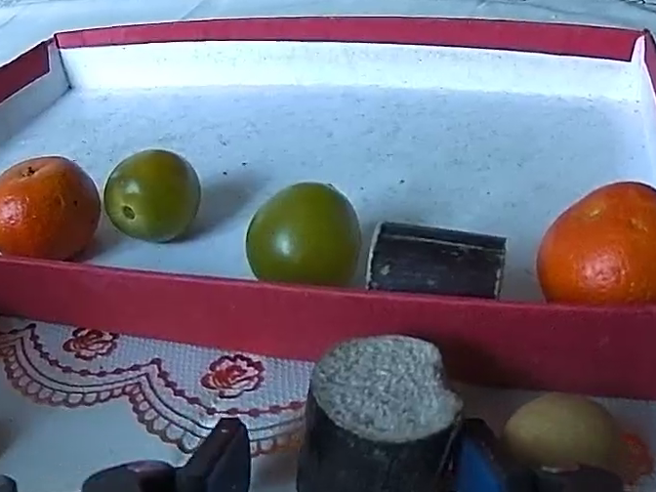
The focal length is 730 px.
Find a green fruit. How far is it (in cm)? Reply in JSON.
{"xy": [302, 235], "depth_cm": 20.6}
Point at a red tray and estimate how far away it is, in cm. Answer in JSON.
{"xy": [638, 349], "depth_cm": 16.5}
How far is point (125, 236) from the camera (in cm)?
25.9
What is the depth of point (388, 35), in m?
0.33
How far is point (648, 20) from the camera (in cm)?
41.2
